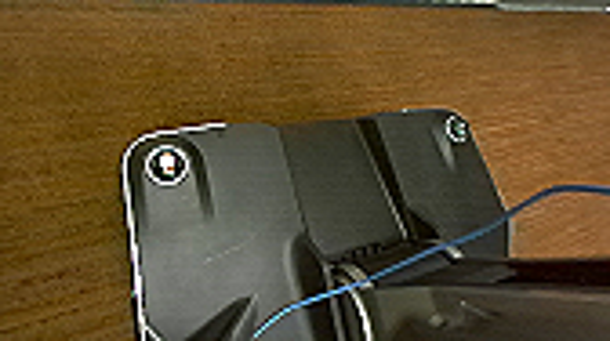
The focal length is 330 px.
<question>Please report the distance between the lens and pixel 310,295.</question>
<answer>440 mm</answer>
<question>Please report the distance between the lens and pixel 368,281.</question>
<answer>374 mm</answer>
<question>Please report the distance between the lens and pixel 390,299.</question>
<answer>354 mm</answer>
